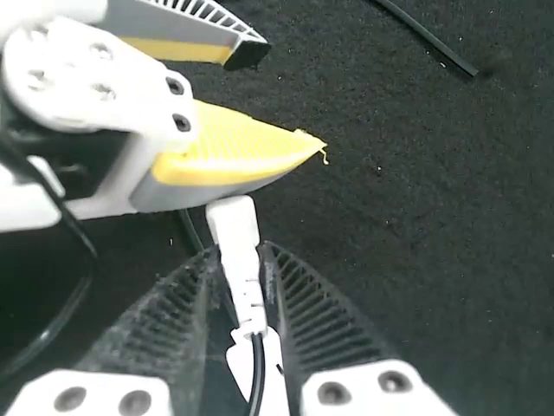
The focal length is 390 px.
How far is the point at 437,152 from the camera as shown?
240 millimetres

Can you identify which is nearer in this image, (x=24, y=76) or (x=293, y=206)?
(x=24, y=76)

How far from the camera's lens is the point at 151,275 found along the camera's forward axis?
19.9 centimetres

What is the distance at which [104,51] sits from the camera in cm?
8.3

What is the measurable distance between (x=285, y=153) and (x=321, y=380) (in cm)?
6.5

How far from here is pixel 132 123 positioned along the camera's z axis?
8.0 cm

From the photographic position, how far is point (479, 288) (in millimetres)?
235

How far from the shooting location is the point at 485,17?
0.261 meters

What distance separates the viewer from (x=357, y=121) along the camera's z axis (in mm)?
232

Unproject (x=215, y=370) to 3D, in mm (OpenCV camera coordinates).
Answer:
(-28, 84, 198)

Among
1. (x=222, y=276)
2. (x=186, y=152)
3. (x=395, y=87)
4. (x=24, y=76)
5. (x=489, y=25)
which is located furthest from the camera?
(x=489, y=25)

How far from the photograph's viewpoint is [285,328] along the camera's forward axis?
0.312ft

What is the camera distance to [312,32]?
0.766 ft

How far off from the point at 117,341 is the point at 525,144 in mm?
267

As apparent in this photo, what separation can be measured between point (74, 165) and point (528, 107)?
278 mm

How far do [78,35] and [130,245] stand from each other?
135 millimetres

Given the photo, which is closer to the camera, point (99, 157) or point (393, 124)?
point (99, 157)

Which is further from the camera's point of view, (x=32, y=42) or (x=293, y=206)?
(x=293, y=206)

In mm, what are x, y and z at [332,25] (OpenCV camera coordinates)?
(36, -106, 237)

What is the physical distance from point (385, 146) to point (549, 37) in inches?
5.99

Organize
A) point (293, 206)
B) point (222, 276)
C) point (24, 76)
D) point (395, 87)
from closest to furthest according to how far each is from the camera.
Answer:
1. point (24, 76)
2. point (222, 276)
3. point (293, 206)
4. point (395, 87)

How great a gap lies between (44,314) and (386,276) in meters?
0.177

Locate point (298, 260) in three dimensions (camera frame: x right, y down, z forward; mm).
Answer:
(8, 18, 118)
